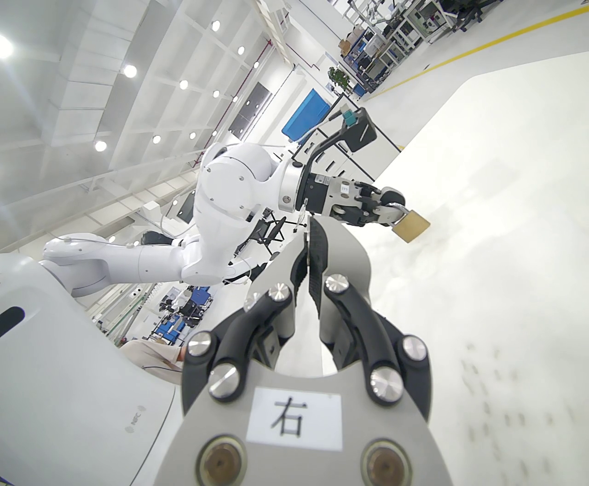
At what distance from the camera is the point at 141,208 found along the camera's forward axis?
196.66 inches

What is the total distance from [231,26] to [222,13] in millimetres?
429

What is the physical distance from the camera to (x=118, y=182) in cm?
457.7

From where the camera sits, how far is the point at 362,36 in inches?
181.04

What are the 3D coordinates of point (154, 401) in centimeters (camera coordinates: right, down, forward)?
(-21.9, 27.1, 32.4)

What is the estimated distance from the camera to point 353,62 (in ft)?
15.987

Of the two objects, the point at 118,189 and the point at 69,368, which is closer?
the point at 69,368

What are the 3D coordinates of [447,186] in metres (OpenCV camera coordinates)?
(0.247, -0.070, 0.345)

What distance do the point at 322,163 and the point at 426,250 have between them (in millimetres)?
1794

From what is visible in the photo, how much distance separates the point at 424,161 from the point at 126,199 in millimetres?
6131

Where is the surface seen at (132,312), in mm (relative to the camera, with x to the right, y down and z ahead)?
(-3785, 1951, 4994)

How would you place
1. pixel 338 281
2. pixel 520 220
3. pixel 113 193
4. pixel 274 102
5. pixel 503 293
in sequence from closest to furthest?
1. pixel 338 281
2. pixel 503 293
3. pixel 520 220
4. pixel 113 193
5. pixel 274 102

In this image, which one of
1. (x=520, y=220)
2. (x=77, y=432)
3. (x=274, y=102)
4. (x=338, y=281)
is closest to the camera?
(x=338, y=281)

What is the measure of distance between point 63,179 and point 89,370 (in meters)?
4.938

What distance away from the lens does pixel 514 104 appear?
1.025 ft

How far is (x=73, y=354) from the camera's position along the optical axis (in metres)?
0.293

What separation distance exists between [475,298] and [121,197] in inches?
249.75

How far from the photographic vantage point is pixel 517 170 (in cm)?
25.0

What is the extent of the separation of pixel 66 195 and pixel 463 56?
21.248ft

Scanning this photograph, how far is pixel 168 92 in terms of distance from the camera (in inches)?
164.81

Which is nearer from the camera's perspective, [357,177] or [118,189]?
[357,177]

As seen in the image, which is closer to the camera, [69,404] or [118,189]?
[69,404]

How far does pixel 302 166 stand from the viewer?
0.306 m
